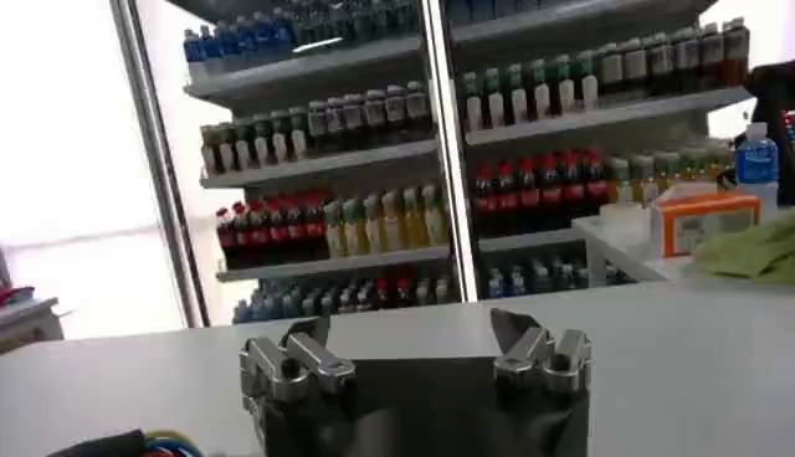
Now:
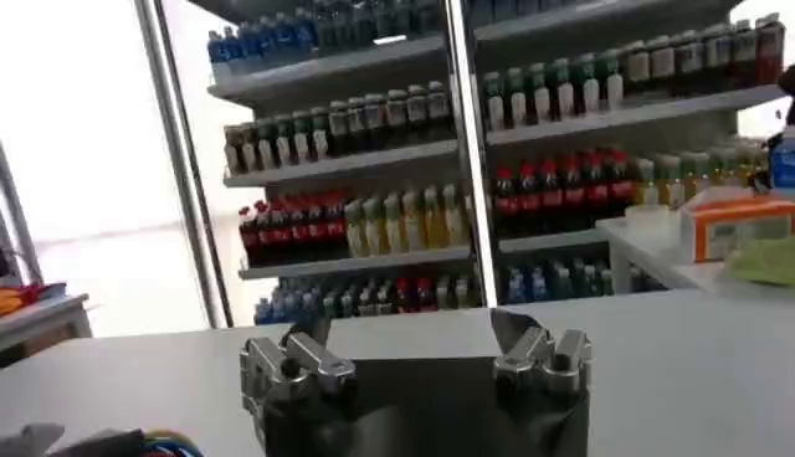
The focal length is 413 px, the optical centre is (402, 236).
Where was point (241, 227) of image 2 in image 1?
[219, 229]
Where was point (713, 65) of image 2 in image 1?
[683, 67]
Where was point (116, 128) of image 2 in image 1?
[89, 129]
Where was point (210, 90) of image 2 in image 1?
[186, 89]
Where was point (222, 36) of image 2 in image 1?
[199, 35]
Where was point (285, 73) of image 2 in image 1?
[262, 73]
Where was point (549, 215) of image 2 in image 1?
[527, 214]
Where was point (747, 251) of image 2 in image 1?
[712, 244]
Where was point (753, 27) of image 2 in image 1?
[720, 31]
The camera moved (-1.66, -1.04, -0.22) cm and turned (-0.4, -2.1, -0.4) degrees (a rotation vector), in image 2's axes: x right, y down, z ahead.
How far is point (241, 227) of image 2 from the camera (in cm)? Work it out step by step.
In image 1: (219, 229)
Lens distortion: small
With the camera's turn undone = (219, 229) rotated by (0.4, 2.1, 0.4) degrees = (237, 225)
Shift in x = 237 - 241 = -4 px, too small to triangulate
Depth by eye: about 157.6 cm
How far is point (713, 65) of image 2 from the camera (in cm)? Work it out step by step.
In image 1: (683, 67)
Lens distortion: small
With the camera's turn undone = (683, 67) rotated by (0.4, 2.1, 0.4) degrees = (708, 61)
Shift in x = 708 - 713 = -5 px, too small to triangulate
Depth by eye: about 121.6 cm
